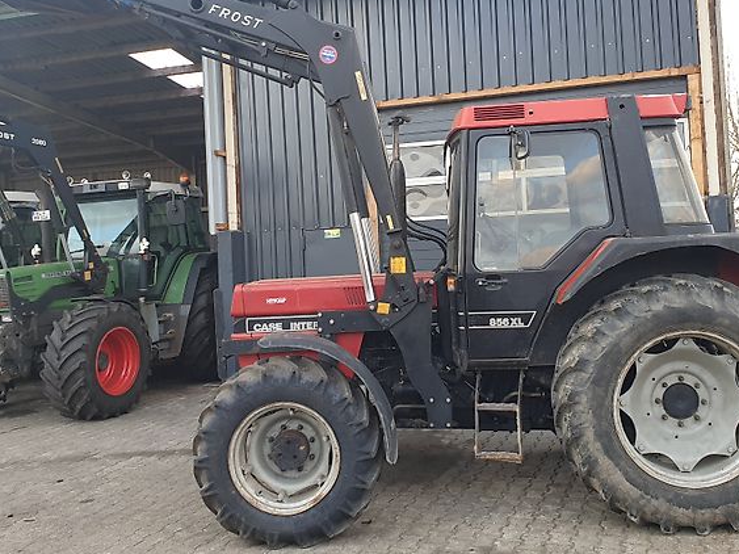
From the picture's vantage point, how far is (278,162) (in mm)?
8678

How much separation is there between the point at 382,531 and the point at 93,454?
10.3 feet

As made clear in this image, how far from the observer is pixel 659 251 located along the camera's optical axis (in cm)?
378

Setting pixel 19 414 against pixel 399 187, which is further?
pixel 19 414

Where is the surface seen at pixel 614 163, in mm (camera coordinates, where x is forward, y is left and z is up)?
(3887, -1362, 630)

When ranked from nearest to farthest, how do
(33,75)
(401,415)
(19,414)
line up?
1. (401,415)
2. (19,414)
3. (33,75)

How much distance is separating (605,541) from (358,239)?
6.72ft

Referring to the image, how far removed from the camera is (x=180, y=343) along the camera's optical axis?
896 centimetres

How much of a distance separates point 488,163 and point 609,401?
1.45 m

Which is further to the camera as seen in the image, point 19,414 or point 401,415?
point 19,414

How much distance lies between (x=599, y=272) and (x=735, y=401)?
100 cm

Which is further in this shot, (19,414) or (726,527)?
(19,414)

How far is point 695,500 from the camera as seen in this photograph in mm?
3600

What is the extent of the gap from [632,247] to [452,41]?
5.03 metres

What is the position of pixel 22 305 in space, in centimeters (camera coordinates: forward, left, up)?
(749, 354, -28)

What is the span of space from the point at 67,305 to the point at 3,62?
7.16 meters

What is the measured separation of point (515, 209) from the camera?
401 cm

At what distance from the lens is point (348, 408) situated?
12.5 ft

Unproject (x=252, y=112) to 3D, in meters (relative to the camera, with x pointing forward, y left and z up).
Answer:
(8.79, 1.44, 2.04)

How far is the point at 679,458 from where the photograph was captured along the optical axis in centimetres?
375

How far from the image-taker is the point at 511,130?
12.5 ft

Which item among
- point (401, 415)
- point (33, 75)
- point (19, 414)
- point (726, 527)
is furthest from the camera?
point (33, 75)

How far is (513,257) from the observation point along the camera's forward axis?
158 inches
